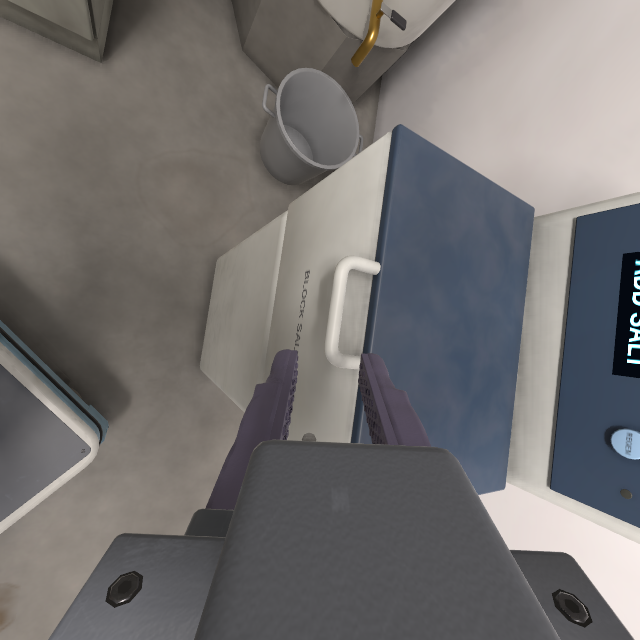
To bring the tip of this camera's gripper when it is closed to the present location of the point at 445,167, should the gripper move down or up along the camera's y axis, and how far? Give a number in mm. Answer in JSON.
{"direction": "up", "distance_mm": 168}

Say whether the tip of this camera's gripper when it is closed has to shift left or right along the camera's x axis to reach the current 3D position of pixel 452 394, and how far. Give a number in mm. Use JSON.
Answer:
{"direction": "right", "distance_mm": 126}

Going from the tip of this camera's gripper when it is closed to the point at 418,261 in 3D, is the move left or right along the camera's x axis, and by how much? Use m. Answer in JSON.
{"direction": "right", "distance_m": 0.084}

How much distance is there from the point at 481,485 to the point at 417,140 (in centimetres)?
35.1

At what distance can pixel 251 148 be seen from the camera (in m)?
0.96

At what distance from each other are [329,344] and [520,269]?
0.27 metres

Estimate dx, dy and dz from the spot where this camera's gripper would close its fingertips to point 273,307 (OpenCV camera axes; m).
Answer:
(-0.072, -0.043, 0.289)

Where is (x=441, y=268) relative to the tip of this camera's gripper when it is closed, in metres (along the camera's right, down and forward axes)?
(0.110, -0.073, 0.128)

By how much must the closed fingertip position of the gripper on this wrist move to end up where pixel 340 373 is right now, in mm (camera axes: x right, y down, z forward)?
(14, 24, 119)

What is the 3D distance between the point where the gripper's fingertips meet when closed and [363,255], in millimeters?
146

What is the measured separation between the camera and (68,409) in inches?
23.14

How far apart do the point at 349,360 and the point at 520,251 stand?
263mm

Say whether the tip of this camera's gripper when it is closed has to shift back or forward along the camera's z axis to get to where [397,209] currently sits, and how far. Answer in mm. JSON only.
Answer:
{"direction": "forward", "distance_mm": 99}

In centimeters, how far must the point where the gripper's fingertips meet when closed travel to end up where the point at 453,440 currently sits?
21.4

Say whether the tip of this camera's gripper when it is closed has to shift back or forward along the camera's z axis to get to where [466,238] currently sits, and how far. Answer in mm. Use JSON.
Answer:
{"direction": "forward", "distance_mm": 146}

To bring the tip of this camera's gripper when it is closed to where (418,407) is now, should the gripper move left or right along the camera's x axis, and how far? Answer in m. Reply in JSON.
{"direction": "right", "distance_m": 0.085}

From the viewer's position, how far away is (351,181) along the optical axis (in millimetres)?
320

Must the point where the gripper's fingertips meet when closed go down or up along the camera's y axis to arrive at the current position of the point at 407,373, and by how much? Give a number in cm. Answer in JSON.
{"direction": "down", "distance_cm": 2.3}

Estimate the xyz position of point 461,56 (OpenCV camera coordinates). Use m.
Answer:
(0.398, -0.740, 0.878)

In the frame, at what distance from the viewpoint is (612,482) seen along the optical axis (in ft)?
0.96
